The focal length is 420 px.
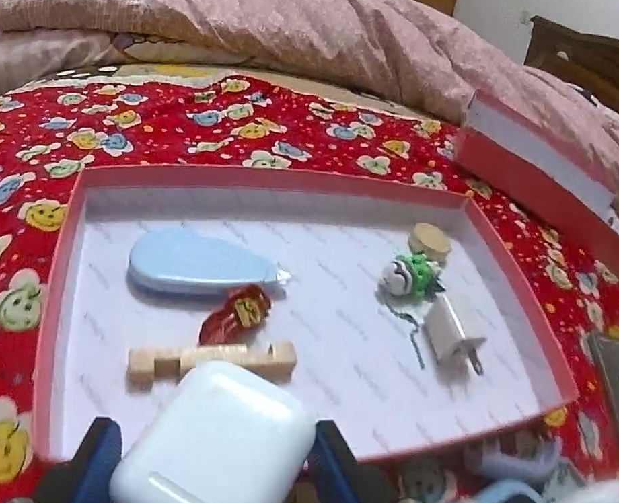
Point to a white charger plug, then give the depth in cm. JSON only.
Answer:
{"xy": [454, 333], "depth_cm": 20.9}

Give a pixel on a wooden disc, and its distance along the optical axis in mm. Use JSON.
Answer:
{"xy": [430, 243], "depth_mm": 282}

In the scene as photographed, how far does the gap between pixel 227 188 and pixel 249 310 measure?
0.09 m

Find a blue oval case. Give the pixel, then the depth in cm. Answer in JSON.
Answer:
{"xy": [195, 263], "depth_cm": 20.5}

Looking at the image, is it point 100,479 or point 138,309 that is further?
point 138,309

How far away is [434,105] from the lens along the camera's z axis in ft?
2.36

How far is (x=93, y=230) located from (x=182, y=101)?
245mm

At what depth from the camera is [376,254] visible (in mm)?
273

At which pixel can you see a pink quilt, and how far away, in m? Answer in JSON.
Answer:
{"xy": [262, 17], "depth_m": 0.637}

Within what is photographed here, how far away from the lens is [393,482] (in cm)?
16.6

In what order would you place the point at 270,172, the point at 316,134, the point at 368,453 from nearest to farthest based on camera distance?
the point at 368,453
the point at 270,172
the point at 316,134

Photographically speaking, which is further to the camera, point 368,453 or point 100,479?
point 368,453

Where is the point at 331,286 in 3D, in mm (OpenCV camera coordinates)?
(13, 20, 239)

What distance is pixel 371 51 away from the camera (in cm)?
69.3

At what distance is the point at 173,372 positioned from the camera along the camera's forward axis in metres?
0.17

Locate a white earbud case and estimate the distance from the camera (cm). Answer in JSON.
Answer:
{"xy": [212, 465], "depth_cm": 8.9}

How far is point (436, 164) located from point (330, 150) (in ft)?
0.46

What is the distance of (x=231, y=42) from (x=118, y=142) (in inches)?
15.97

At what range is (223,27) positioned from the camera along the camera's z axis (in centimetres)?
60.9

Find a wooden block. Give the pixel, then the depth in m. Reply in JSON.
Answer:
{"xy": [208, 364], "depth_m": 0.110}

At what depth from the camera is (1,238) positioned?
0.20 metres

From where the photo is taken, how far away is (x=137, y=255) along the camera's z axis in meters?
0.20

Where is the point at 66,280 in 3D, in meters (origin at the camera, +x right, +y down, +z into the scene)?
(-0.116, 0.011, 0.175)
